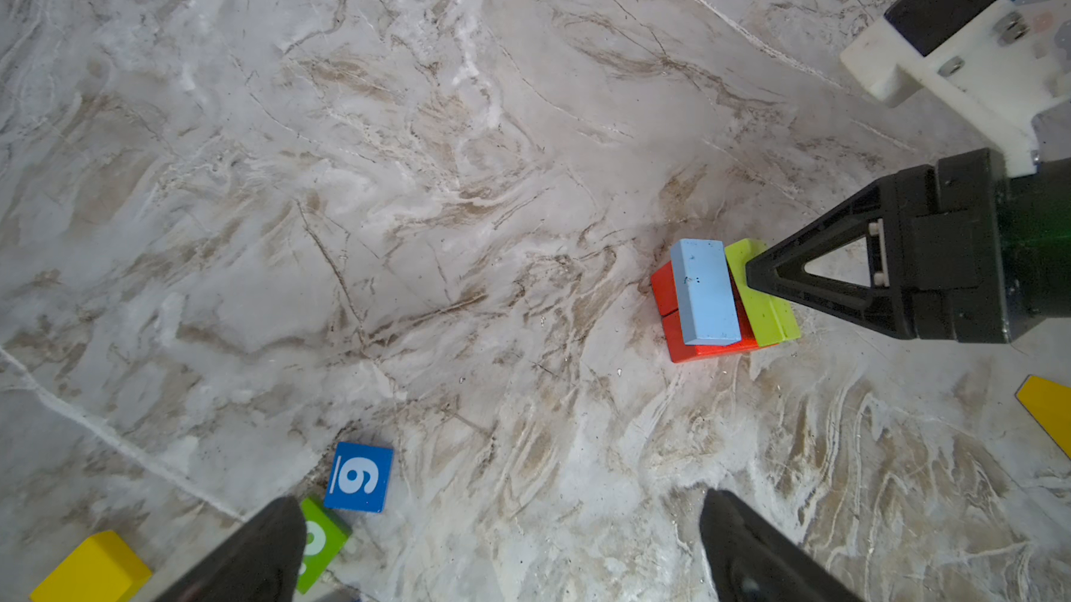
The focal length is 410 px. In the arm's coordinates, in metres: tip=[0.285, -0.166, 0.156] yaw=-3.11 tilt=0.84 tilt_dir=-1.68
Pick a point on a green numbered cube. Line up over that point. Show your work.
Green numbered cube: pixel (320, 541)
Where the gripper would land: (462, 483)
Error right in the image ≈ -0.071 m
Error up in the image ≈ -0.024 m
Image right, in the arm's axes = (cos(yaw), sin(yaw)) = (cos(-3.11), sin(-3.11)) = (-1.000, -0.032)
Image up, in the arm's axes = (-sin(yaw), cos(yaw)) = (0.032, -1.000)
Move = error right × image right + error up × image up = -0.071 × (-1.000, -0.032) + (-0.024) × (0.032, -1.000) = (0.070, 0.026) m
Goal = tip + move = (0.285, -0.166) + (0.070, 0.026) = (0.355, -0.140) m
Distance to move = √(0.070² + 0.026²) = 0.075 m
Already lined up (within 0.02 m)? 0.075 ≥ 0.02, so no
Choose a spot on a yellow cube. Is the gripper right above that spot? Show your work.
Yellow cube: pixel (89, 579)
Where the gripper would land: (462, 483)
Error right in the image ≈ -0.171 m
Error up in the image ≈ -0.035 m
Image right, in the arm's axes = (cos(yaw), sin(yaw)) = (cos(-3.11), sin(-3.11)) = (-1.000, -0.032)
Image up, in the arm's axes = (-sin(yaw), cos(yaw)) = (0.032, -1.000)
Move = error right × image right + error up × image up = -0.171 × (-1.000, -0.032) + (-0.035) × (0.032, -1.000) = (0.170, 0.040) m
Goal = tip + move = (0.285, -0.166) + (0.170, 0.040) = (0.455, -0.126) m
Distance to move = √(0.170² + 0.040²) = 0.175 m
Lined up (within 0.02 m)? 0.175 ≥ 0.02, so no
